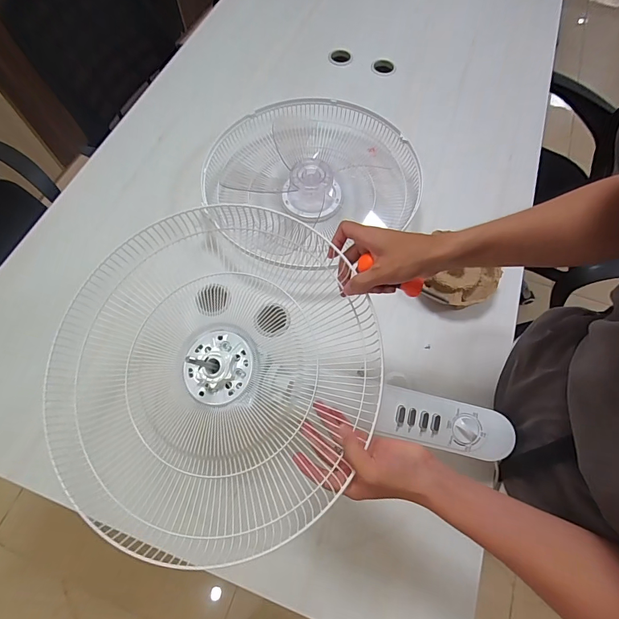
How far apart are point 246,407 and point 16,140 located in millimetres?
1626

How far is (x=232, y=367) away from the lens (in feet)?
1.664

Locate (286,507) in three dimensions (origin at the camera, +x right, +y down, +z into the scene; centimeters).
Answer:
(-2.7, 23.2, 43.3)

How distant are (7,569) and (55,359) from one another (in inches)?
43.18

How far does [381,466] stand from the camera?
1.259ft

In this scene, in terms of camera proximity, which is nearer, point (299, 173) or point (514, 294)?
point (514, 294)

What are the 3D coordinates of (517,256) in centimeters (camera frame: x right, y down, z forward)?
(24.2, -6.1, 42.8)

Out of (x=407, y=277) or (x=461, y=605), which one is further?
(x=461, y=605)

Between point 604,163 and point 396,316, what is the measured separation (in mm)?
936

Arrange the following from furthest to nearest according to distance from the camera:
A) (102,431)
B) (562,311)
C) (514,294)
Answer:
(514,294)
(562,311)
(102,431)

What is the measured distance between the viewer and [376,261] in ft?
1.413

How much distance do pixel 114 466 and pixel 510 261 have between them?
1.839 ft

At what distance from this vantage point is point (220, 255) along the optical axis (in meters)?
0.760

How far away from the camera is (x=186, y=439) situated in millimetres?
488

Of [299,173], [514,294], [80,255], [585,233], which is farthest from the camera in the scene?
[80,255]

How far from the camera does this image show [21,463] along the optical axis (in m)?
0.607

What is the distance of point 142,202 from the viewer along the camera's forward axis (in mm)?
880

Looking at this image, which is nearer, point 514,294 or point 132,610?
point 514,294

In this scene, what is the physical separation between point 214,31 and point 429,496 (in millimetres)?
1344

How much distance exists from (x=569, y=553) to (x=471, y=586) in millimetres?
251

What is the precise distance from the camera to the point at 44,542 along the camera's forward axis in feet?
3.777

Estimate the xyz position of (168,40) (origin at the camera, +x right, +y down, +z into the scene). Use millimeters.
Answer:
(-421, -807, 1106)

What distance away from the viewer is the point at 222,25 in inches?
45.00
